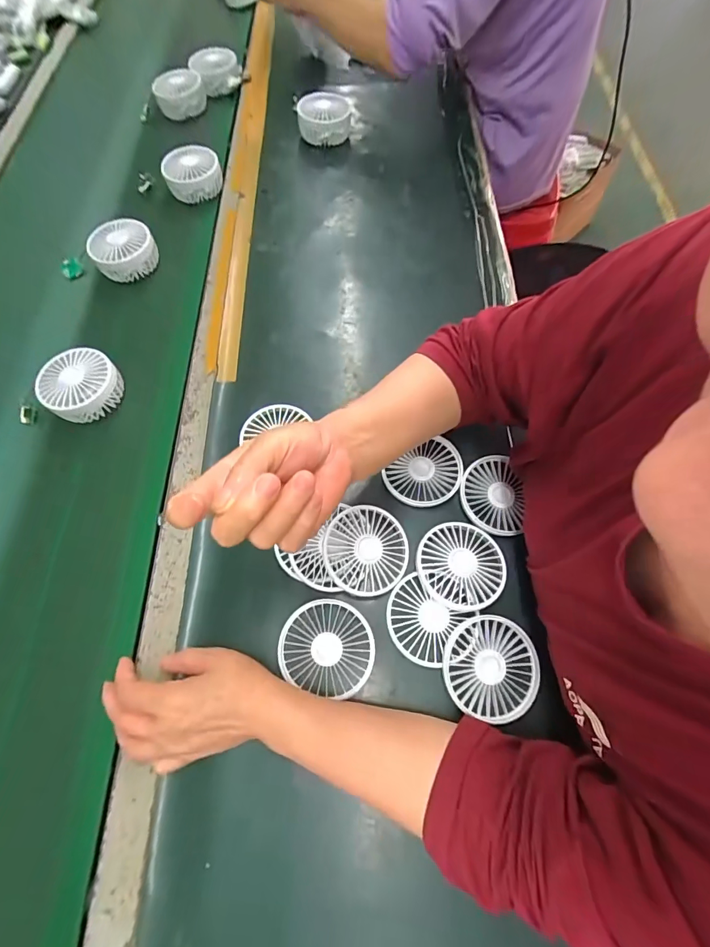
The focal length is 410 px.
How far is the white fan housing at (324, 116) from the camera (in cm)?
68.4
